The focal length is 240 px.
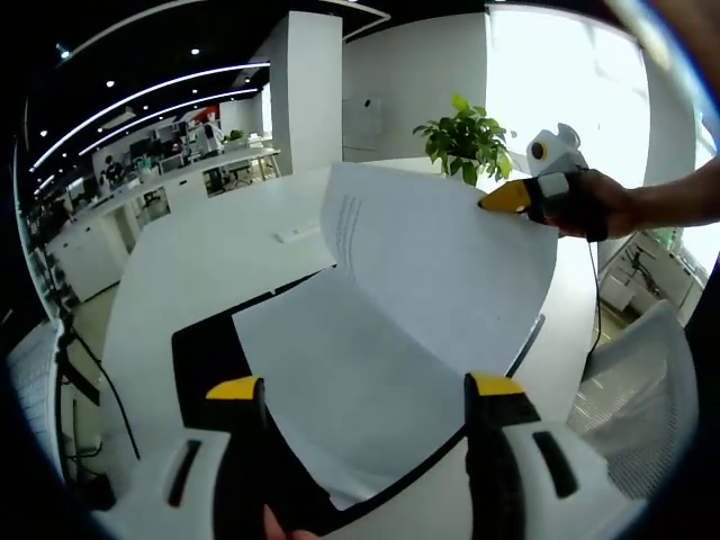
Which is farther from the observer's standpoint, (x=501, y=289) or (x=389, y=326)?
(x=389, y=326)

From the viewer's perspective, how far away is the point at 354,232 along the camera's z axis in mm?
289

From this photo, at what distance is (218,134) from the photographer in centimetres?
324.6

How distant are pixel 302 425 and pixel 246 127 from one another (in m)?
7.603

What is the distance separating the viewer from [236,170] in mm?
3460

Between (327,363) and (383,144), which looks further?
(383,144)

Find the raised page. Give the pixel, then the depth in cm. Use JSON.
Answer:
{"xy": [440, 260], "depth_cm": 22.3}

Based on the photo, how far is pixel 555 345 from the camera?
9.70 inches

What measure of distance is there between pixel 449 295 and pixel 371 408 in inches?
5.36

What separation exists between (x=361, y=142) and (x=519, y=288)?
3.549 metres

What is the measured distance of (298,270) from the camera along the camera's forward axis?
39.6 cm

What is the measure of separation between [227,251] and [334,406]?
40.2 cm

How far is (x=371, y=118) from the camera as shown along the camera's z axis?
2.807m

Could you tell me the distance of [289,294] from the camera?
340 mm

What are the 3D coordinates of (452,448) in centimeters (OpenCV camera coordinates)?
(8.4, 16.8, 16.5)

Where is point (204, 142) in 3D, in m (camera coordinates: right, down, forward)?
(-2.846, -2.273, 3.062)

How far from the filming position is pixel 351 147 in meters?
3.376

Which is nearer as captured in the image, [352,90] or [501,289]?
[501,289]
